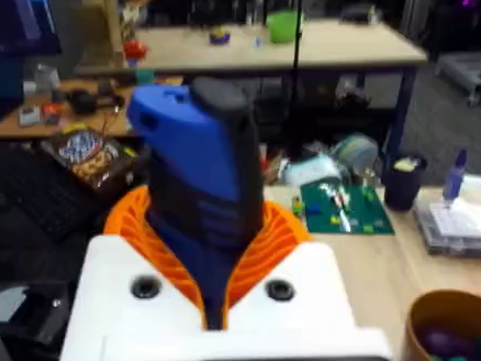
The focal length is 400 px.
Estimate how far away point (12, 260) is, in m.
2.21
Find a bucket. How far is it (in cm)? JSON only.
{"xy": [282, 20], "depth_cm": 242.5}
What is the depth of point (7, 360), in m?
0.41
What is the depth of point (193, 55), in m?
2.39
